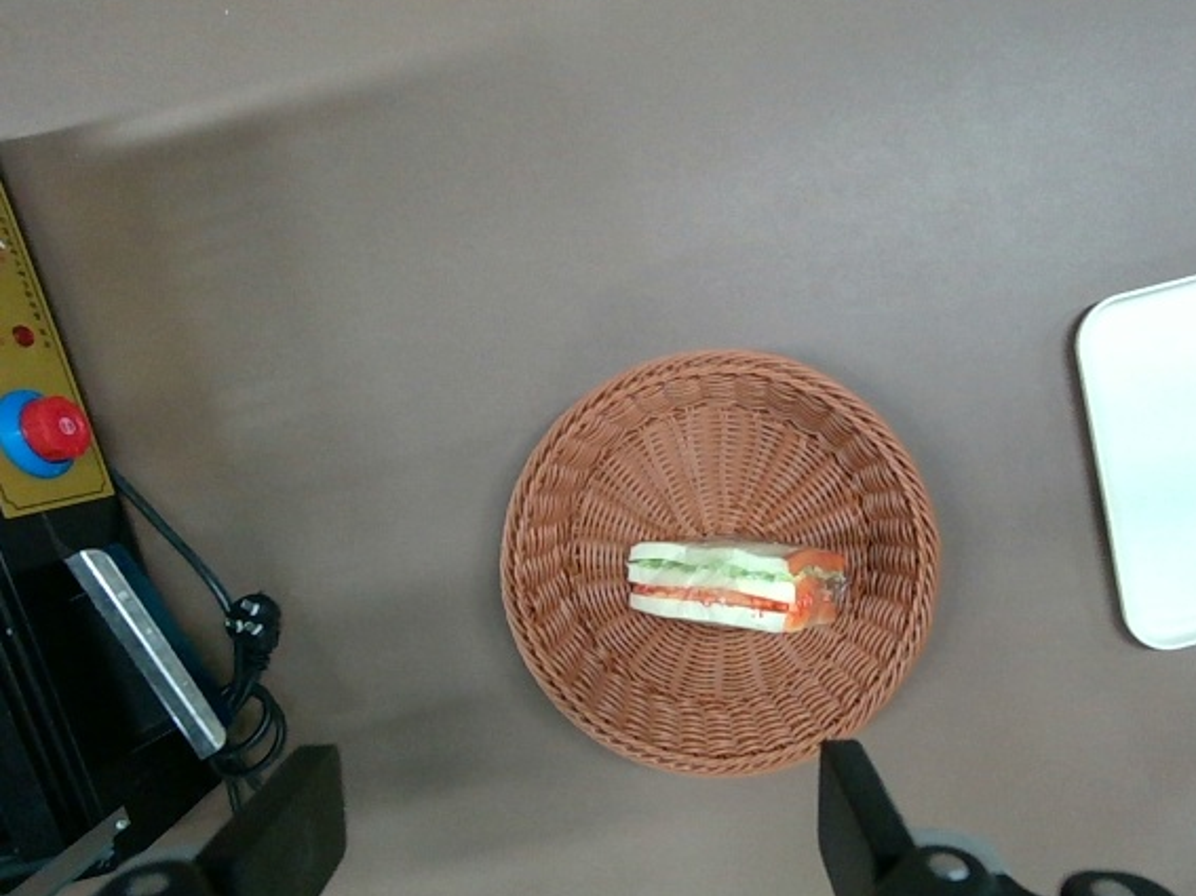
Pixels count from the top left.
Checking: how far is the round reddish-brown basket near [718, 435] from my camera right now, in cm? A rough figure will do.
I'd say 58 centimeters.

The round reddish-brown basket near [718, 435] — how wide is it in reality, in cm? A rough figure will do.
About 29 centimeters across.

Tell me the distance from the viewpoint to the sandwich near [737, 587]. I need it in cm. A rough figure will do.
Somewhere near 49 centimeters.

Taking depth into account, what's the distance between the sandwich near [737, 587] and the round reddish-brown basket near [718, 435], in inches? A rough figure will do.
Looks like 5 inches.

